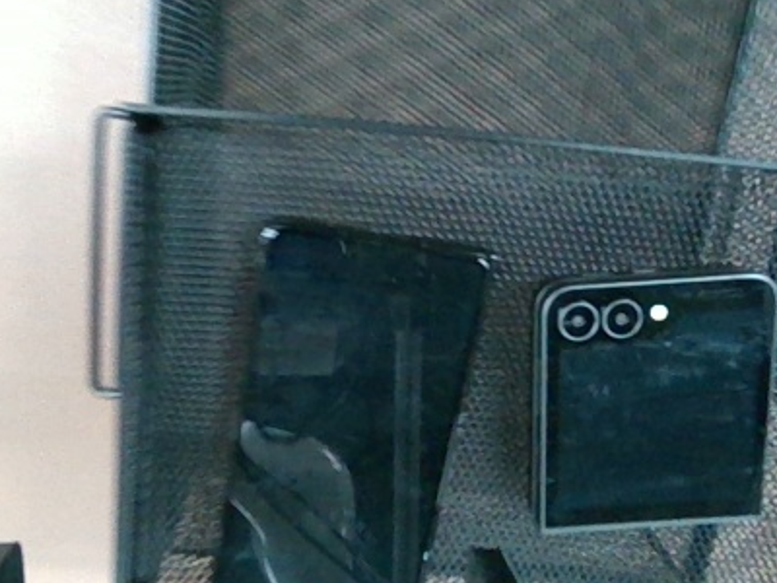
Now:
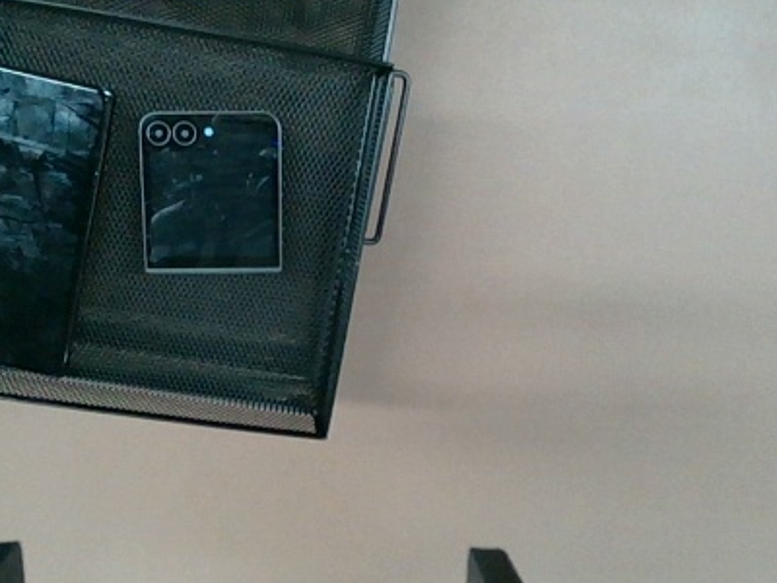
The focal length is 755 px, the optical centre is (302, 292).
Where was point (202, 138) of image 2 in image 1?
[649, 325]
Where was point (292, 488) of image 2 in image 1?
out of view
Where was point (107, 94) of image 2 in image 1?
[484, 260]
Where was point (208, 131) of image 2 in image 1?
[659, 311]
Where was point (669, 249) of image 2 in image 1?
out of view
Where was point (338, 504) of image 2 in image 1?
out of view
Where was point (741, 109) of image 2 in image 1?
out of view
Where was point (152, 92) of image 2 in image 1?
[543, 246]
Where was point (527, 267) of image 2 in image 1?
out of view
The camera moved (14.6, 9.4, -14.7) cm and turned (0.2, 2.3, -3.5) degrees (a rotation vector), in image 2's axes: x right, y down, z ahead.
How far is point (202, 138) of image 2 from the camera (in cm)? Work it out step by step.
Same point in image 1: (649, 325)
Lens distortion: small
With the camera's turn undone = (649, 325) rotated by (-0.2, -2.3, 3.5) degrees = (610, 347)
Shift in x = 610 - 202 = 408 px
Pixels from centre = 610 - 302 = 308 px
Depth = (focal length * move right - pixels from centre * move ahead) / shift = (755 * 14.6 - 308 * (-14.7)) / 408 = (11023 - (-4527.6)) / 408 = 15550.6 / 408 = 38.1 cm
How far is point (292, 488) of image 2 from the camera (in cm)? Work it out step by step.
Same point in image 1: out of view, so can't triangulate
Depth: about 57.9 cm
